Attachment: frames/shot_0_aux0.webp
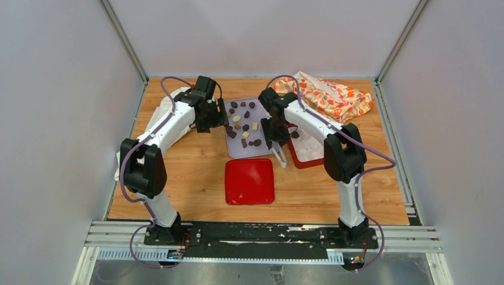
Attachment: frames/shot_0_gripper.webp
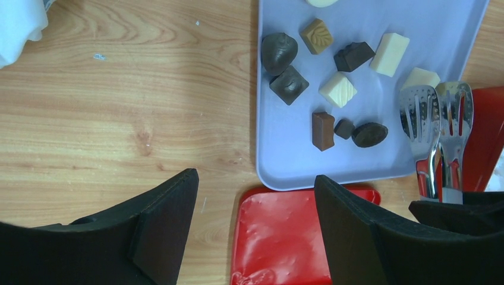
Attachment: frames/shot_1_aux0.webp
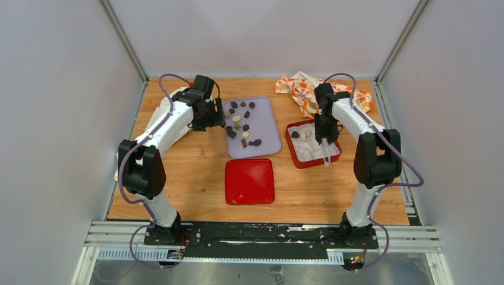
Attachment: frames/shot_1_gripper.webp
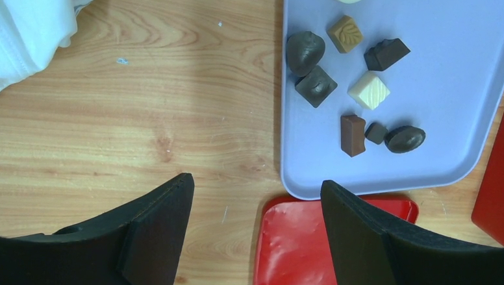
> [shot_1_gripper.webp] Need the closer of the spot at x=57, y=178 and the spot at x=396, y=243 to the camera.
The spot at x=396, y=243.
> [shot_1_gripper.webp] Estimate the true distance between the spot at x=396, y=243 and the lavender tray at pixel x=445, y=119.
27.6 cm.
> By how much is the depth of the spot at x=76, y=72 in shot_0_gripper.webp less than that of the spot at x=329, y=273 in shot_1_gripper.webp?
14.7 cm.
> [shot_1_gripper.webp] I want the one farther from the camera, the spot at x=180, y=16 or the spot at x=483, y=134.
The spot at x=483, y=134.
